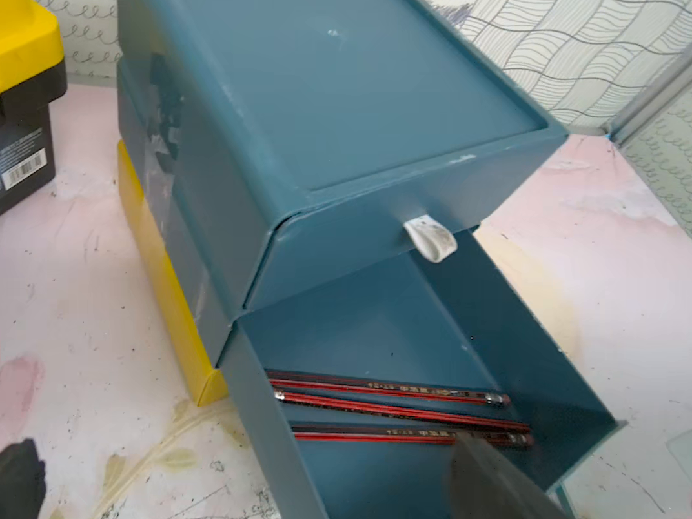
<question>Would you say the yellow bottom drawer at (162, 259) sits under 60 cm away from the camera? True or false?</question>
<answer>True.</answer>
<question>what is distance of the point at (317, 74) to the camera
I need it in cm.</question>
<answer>21.1 cm.</answer>
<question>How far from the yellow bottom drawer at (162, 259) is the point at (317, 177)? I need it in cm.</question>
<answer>16.9 cm.</answer>
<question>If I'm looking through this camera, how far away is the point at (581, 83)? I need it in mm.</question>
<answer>749 mm.</answer>
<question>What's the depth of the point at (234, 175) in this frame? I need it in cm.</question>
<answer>16.8 cm.</answer>
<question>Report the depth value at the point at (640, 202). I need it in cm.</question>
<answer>72.8 cm.</answer>
